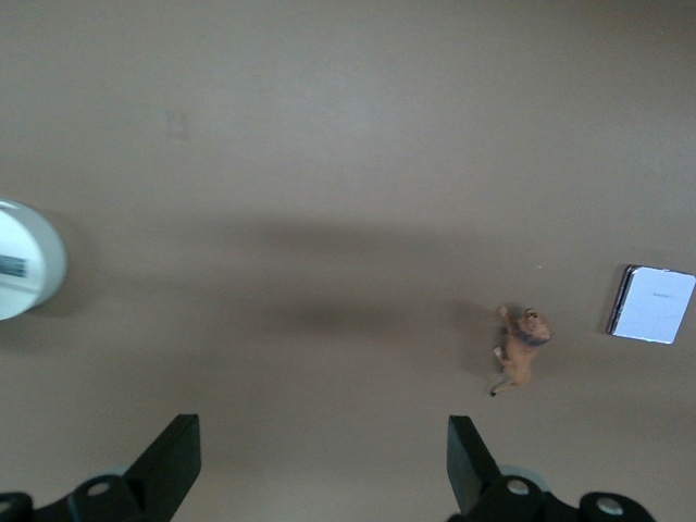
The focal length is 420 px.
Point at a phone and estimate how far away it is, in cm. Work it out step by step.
Location: (653, 306)
Edge pixels: (640, 341), (662, 269)
Size in pixels = √((662 − 640)² + (341 − 269)²) = 75 px
True size ≈ 8.7 cm
Distance from the camera = focal length × true size ÷ size in pixels = 420 × 8.7 ÷ 75 = 48.7 cm
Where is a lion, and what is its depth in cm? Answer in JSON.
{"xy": [522, 348], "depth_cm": 44.2}
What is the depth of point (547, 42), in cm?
41.7
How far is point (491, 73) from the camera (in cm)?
42.1
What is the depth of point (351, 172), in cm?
43.5
